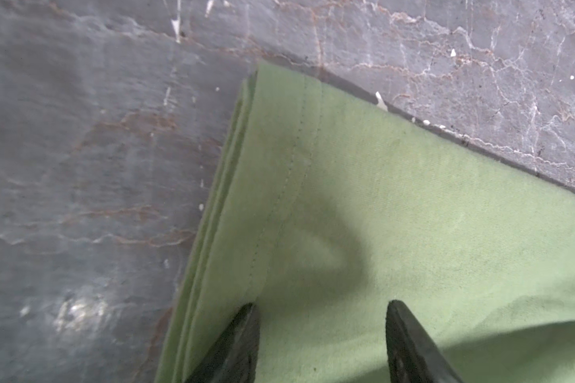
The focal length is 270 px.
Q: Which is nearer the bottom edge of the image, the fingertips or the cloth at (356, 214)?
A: the fingertips
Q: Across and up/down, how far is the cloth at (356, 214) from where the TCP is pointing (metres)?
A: right by 0.015; up by 0.024
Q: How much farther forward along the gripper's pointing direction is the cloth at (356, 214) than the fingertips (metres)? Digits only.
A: 0.030
